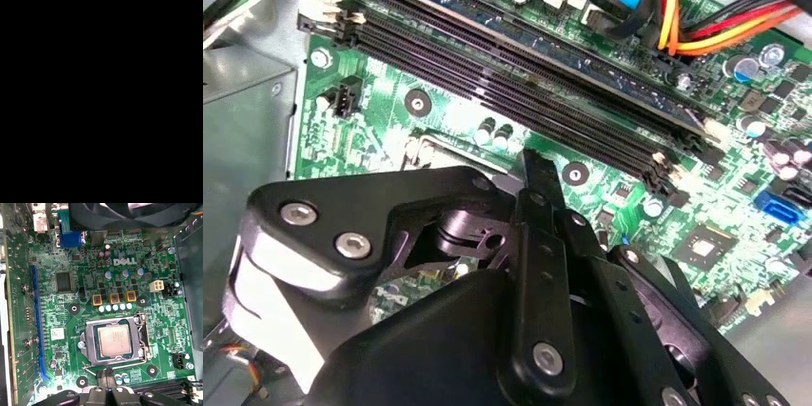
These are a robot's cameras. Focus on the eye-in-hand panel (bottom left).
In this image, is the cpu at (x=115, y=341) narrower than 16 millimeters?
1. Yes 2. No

2

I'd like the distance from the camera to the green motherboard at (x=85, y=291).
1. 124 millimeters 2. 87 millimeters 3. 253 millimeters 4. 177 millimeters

4

